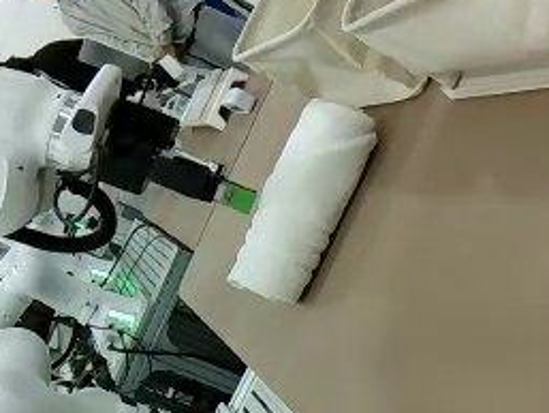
1. what depth is the white towel at pixel column 304, row 197 at
I need it in centimeters. Number only.
75.2
2. hey which is further back, the surface at column 135, row 354 or the surface at column 208, row 129
surface at column 208, row 129
3. Can you measure the surface at column 208, row 129 to the white towel at pixel column 304, row 197? I need it in centimeters. Number only.
181.4
4. distance from camera to the surface at column 3, row 148? I need it in centimeters. Number only.
73.0
5. what's the real distance the surface at column 3, row 148 to the surface at column 317, row 193
I need it in centimeters. Number only.
31.1
6. Camera-to-surface at column 443, row 227 range? I need it in centimeters. Number only.
60.0
7. Is the surface at column 449, row 377 nearer the camera than the surface at column 116, row 108 is?
yes
8. Say how far the surface at column 443, row 227 is from the surface at column 449, row 377. I need it in centimeters. Number only.
13.8
